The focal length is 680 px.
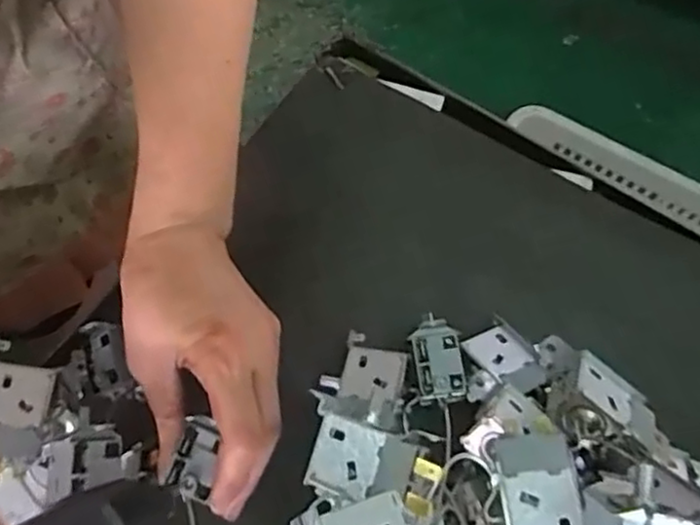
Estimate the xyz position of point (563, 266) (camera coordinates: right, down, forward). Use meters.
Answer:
(0.134, 0.000, 0.447)

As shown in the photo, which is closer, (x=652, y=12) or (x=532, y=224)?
(x=532, y=224)

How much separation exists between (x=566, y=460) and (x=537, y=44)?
1237mm

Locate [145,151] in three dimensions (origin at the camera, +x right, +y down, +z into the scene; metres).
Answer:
(-0.105, -0.057, 0.336)

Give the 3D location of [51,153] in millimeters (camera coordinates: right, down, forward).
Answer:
(-211, -77, 455)

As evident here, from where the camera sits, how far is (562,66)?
1.364m

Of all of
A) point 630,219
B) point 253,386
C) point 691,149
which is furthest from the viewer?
point 691,149

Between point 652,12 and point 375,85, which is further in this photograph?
point 652,12

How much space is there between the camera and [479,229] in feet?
1.517

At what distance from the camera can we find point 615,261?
0.440 meters

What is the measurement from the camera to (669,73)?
1305 millimetres

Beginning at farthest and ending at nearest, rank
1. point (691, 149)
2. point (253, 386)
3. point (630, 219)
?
point (691, 149), point (630, 219), point (253, 386)

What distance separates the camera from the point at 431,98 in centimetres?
47.6

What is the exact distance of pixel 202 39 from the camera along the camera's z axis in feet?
1.064

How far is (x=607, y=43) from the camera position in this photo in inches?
52.50

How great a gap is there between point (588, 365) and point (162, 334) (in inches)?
8.12

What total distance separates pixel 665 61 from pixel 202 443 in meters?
1.281

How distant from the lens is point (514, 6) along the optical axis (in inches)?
54.67

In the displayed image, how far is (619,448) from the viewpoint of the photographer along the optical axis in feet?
1.103

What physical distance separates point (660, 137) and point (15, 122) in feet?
3.925

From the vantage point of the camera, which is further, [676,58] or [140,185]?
[676,58]

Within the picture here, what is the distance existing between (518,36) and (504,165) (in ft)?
3.435

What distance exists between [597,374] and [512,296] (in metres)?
0.112
